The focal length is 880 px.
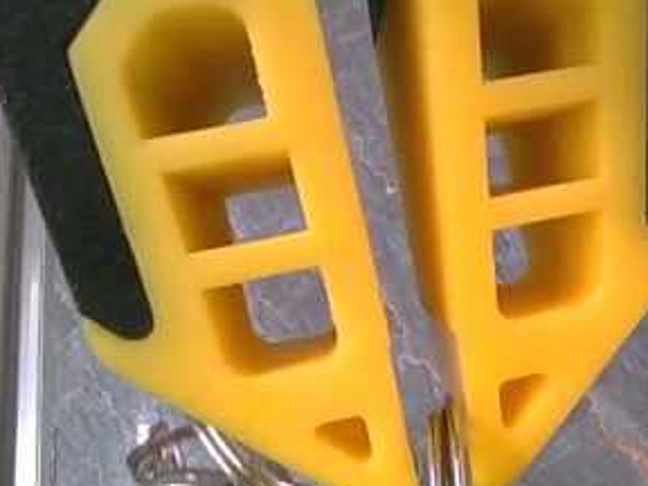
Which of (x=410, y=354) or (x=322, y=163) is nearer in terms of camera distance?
(x=322, y=163)

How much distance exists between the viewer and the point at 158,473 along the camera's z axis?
0.277 meters

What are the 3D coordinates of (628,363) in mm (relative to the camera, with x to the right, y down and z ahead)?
(95, 38, 263)

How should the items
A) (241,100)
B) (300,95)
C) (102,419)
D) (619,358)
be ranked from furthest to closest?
(102,419), (619,358), (241,100), (300,95)

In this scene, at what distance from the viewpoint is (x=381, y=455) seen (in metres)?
0.089

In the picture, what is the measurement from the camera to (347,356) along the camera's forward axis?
85mm

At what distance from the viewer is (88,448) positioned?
11.47 inches

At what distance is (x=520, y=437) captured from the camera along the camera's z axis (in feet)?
0.299

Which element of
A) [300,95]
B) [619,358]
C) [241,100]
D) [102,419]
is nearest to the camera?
[300,95]

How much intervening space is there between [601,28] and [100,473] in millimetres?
245

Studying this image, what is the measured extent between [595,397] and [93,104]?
218 millimetres

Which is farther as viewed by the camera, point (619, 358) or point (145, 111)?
point (619, 358)

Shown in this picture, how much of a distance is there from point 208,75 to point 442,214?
0.028m

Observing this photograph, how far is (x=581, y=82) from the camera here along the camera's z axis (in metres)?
0.079

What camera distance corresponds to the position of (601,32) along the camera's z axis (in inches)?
3.06

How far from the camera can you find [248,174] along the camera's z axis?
0.083 meters

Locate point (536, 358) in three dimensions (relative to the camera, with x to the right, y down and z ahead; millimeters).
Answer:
(22, 12, 88)

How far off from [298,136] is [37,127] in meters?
0.021

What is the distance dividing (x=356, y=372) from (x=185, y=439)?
0.206 meters

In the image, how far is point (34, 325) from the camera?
32.3 cm

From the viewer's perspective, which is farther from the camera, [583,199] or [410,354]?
[410,354]

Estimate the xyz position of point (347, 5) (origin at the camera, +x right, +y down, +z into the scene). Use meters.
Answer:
(0.011, -0.101, 0.376)

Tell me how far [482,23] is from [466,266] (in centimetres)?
2.5
